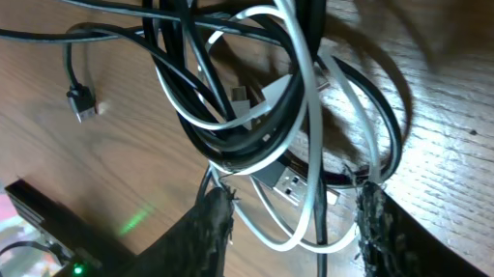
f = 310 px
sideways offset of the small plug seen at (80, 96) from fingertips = Left by 14.8 cm
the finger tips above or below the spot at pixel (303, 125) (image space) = Below
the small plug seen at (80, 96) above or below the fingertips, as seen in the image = Above
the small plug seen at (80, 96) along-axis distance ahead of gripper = 13.3 cm
